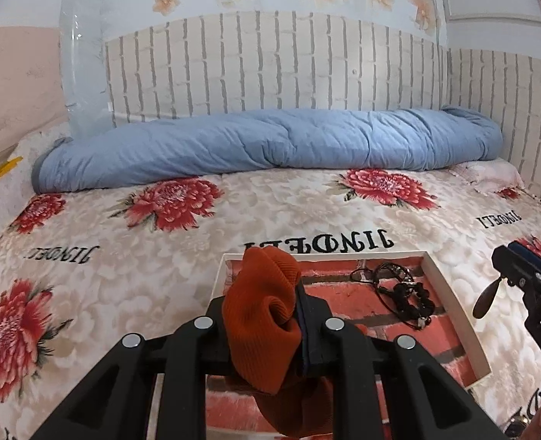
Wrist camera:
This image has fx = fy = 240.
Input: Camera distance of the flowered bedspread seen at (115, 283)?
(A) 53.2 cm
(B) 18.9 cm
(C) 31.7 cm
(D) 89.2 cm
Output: (C)
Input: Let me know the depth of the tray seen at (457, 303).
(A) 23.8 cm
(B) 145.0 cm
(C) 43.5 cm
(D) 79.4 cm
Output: (A)
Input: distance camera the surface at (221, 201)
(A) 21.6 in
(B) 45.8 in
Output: (A)
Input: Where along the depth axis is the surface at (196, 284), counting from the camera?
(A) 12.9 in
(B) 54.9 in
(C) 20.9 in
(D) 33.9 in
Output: (A)
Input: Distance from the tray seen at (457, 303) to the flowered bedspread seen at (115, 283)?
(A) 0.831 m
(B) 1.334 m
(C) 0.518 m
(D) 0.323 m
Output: (C)
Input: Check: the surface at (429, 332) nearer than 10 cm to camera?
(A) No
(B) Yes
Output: (A)
